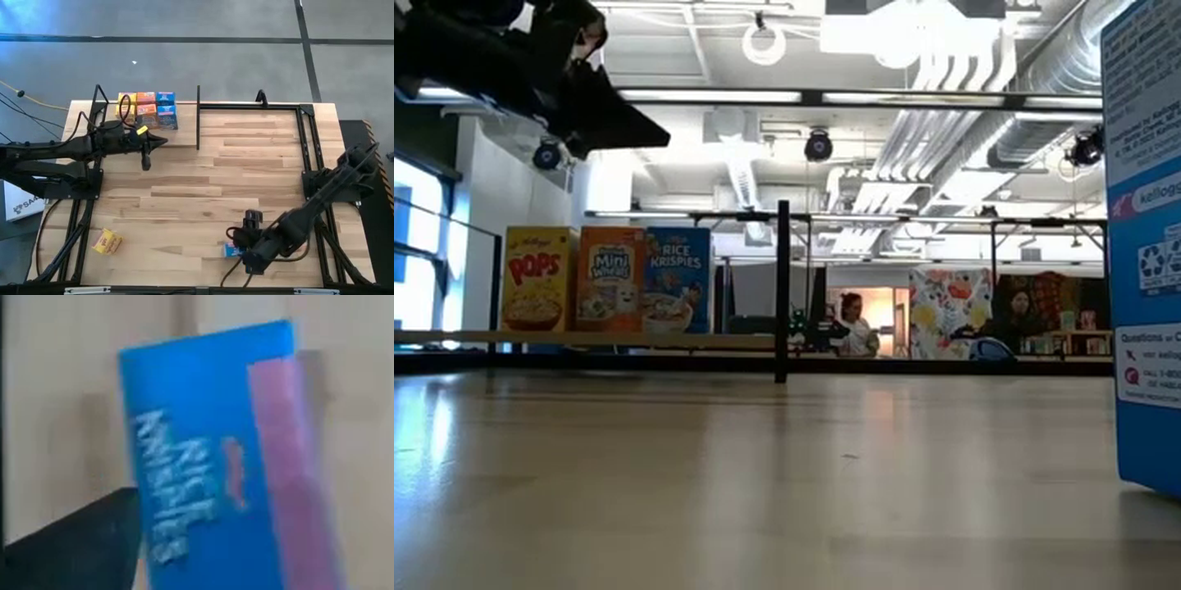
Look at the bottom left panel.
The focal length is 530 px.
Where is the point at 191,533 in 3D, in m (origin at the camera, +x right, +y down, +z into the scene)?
(-0.001, 0.020, 0.121)

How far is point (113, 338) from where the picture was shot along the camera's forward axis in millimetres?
254

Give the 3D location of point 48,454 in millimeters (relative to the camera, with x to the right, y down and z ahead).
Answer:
(-68, 5, 254)

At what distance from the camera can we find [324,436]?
23.5cm

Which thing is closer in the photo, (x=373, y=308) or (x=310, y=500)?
(x=310, y=500)

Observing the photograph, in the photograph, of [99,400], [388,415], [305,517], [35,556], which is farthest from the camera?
[99,400]

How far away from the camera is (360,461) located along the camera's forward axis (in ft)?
0.762

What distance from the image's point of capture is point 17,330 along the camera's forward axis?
261 mm

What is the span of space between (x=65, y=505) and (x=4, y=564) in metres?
0.184

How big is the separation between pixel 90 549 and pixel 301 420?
57 millimetres

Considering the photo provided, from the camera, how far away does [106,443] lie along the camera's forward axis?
0.822 ft

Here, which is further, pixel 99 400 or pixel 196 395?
pixel 99 400

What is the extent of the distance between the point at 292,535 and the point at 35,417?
17.2cm

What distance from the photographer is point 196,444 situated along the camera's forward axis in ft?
0.399

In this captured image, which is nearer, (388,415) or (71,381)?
(388,415)

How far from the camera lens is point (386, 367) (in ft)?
0.764

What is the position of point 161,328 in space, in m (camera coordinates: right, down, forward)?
(-0.016, -0.054, 0.250)

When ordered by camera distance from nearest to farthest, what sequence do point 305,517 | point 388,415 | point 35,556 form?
point 35,556 < point 305,517 < point 388,415

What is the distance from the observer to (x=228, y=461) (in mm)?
120

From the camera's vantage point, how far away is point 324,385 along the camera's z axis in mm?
237

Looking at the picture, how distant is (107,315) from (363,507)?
5.84 inches

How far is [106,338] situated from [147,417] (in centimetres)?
14.1
